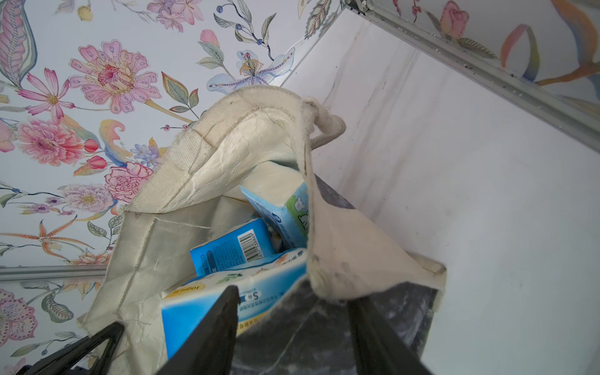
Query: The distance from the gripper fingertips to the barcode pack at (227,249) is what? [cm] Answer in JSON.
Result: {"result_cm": 17.2}
